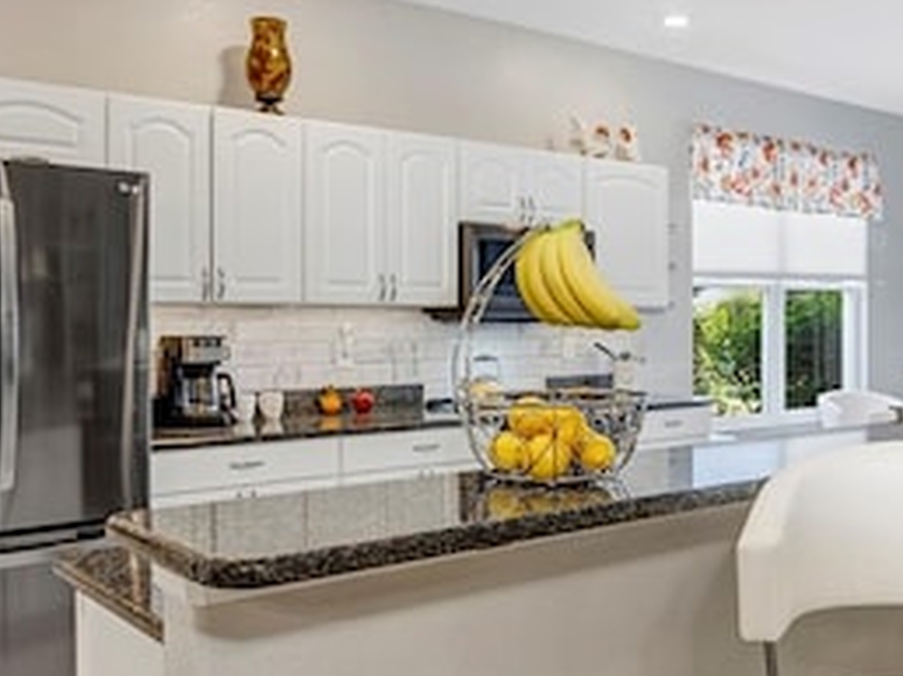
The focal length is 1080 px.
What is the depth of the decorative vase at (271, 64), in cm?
420.7
